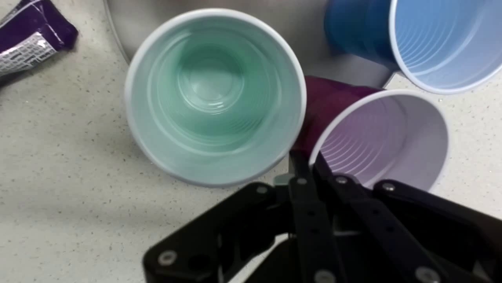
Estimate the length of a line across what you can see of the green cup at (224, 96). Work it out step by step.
Physical span ≈ 9.1 cm
Edge pixels: (125, 103), (305, 92)
Span in pixels = √((305 - 125)² + (103 - 92)²) = 180 px
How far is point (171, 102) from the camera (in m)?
0.215
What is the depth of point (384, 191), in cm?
12.0
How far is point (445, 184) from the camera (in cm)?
34.2
